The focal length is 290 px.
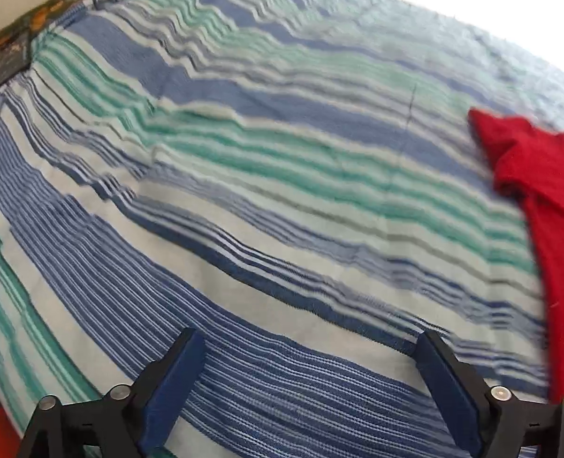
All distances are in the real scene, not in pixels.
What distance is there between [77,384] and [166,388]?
0.197 ft

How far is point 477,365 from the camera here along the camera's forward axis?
0.10 m

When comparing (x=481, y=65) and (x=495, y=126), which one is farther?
(x=481, y=65)

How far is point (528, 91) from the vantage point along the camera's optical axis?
1.144 ft

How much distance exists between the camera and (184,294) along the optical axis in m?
0.12

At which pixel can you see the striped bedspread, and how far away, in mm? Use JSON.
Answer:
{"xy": [264, 205], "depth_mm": 165}

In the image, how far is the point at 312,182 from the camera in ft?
0.58

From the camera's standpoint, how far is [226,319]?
0.387 feet

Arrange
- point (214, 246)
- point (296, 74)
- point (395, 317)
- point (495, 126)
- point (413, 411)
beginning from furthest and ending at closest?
point (296, 74) → point (495, 126) → point (214, 246) → point (395, 317) → point (413, 411)

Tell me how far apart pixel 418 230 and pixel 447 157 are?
3.65 inches

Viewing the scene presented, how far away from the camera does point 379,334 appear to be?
0.365 feet

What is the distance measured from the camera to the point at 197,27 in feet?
1.07

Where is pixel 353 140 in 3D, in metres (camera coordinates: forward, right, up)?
(0.206, 0.052, 0.068)

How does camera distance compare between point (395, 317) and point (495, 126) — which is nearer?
point (395, 317)

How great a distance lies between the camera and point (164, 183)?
0.584 feet

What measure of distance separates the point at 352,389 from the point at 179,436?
0.07m

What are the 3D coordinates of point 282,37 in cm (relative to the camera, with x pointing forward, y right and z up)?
(36.9, -0.7, 29.2)

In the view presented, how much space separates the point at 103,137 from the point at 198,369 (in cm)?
22.3
